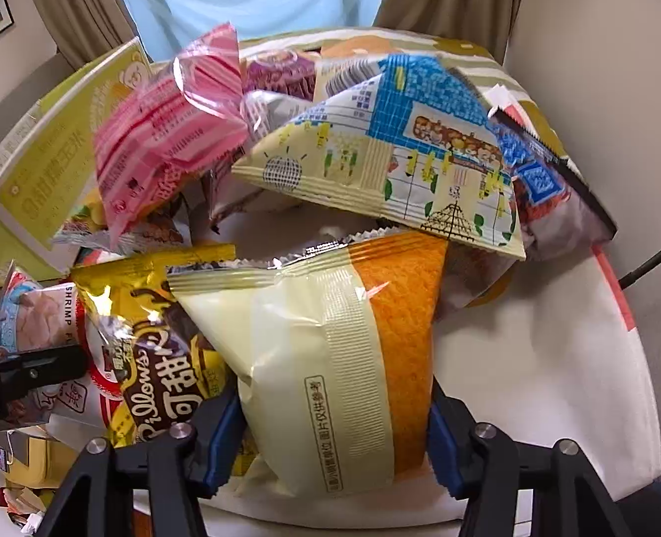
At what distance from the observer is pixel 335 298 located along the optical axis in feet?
0.32

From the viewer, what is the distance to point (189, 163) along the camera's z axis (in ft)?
0.41

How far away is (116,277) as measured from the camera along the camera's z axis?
11.5cm

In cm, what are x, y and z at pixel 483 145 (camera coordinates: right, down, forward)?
(6.1, -5.0, 10.4)

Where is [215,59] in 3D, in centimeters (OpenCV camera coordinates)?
(-6.5, -12.2, 13.6)

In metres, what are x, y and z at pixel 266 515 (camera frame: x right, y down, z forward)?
(-0.034, 0.127, 0.117)

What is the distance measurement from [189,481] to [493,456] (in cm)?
7.8

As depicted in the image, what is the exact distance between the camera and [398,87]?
3.96 inches

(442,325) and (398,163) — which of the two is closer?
(398,163)

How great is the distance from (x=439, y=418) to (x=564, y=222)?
0.388 feet

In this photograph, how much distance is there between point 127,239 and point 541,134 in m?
0.77

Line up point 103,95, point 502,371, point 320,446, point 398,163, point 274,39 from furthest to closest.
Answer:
1. point 274,39
2. point 103,95
3. point 502,371
4. point 398,163
5. point 320,446

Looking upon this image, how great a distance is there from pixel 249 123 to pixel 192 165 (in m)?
0.05

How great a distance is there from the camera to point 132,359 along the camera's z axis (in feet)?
0.32

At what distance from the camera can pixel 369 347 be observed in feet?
0.29

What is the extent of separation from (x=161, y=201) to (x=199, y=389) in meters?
0.10

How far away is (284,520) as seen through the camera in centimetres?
11.5

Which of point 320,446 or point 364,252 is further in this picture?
point 364,252

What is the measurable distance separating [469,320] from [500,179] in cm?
9.7

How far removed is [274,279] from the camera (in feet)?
0.34

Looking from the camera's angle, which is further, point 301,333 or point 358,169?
point 358,169

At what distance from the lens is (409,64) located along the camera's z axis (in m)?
0.10

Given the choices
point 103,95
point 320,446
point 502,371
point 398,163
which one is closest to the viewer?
point 320,446
